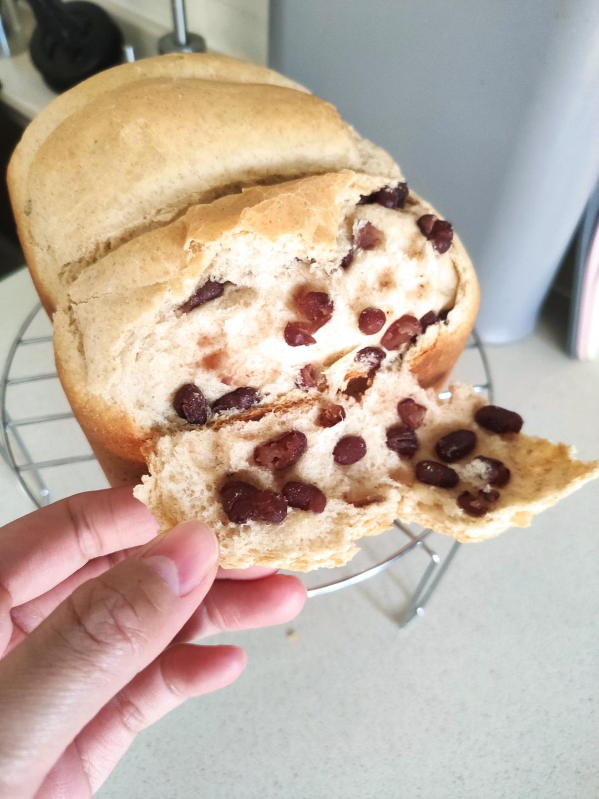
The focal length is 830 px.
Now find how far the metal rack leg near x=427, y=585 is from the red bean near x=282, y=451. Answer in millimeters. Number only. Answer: 95
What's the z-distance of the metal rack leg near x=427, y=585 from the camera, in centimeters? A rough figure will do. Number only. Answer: 26
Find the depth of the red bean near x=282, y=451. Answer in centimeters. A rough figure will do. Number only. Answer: 19
